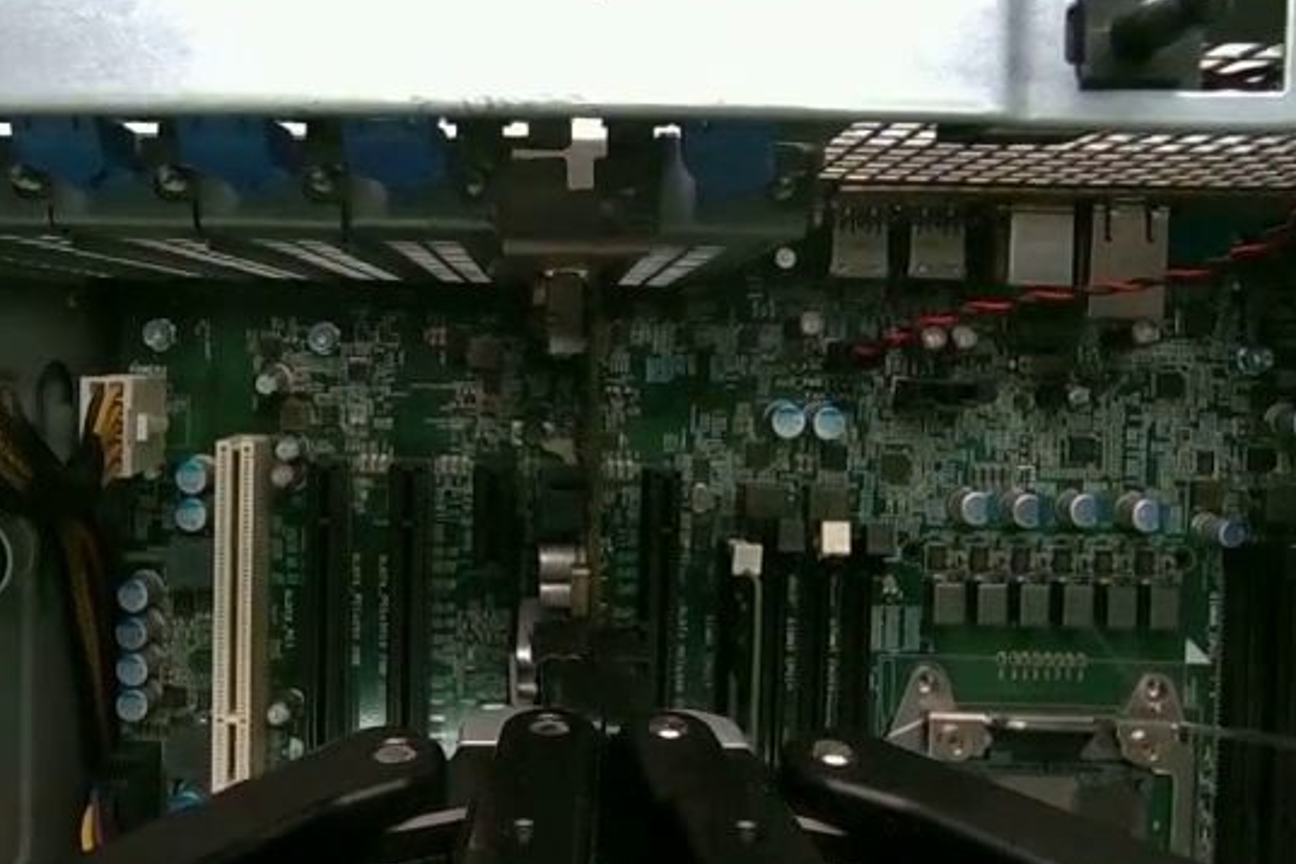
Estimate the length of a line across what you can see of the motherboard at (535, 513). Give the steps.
Physical span: about 27.7 cm
Opposite edges: (129, 493), (1245, 550)
Span in pixels = sqrt((1245 - 129)^2 + (550 - 493)^2) = 1117 px
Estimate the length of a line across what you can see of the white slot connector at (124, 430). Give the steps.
Physical span: about 2.3 cm
Opposite edges: (124, 375), (124, 476)
Span in pixels = 476 - 375 = 101 px
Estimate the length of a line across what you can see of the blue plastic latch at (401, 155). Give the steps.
Physical span: about 1.2 cm
Opposite edges: (346, 155), (445, 155)
Span in pixels = 445 - 346 = 99 px
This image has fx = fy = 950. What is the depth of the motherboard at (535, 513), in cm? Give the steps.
Depth = focal length * physical span / span in pixels = 950 * 27.7 / 1117 = 23.6 cm
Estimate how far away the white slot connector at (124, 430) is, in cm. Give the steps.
Depth = focal length * physical span / span in pixels = 950 * 2.3 / 101 = 21.6 cm
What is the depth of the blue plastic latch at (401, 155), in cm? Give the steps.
Depth = focal length * physical span / span in pixels = 950 * 1.2 / 99 = 11.5 cm
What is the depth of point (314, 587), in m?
0.237
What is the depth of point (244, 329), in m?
0.238
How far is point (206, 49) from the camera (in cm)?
8.6
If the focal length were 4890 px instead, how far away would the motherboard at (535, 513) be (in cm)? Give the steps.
Depth = focal length * physical span / span in pixels = 4890 * 27.7 / 1117 = 121.3 cm
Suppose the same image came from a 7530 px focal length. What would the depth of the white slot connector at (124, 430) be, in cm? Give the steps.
Depth = focal length * physical span / span in pixels = 7530 * 2.3 / 101 = 171.5 cm
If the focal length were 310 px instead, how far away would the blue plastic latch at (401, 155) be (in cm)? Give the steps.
Depth = focal length * physical span / span in pixels = 310 * 1.2 / 99 = 3.8 cm
